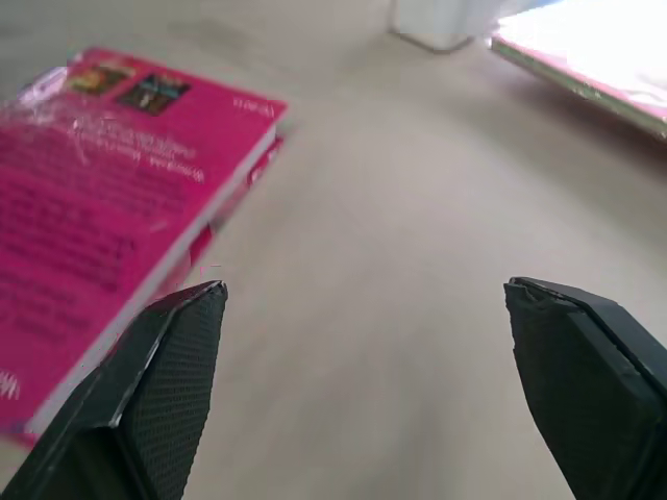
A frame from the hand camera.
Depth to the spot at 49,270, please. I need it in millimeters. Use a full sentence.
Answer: From where the picture was taken, the spot at 49,270 is about 148 mm away.
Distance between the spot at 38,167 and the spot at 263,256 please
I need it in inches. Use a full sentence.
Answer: The direct distance between the spot at 38,167 and the spot at 263,256 works out to 4.2 in.
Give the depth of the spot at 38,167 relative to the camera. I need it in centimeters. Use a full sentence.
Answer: From the lens, the spot at 38,167 is about 17.7 cm away.
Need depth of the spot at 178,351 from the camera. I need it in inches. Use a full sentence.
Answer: The camera is separated from the spot at 178,351 by 2.8 in.
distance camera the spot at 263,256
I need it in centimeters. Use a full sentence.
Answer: From the lens, the spot at 263,256 is about 17.5 cm away.
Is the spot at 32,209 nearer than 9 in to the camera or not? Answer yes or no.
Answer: Yes
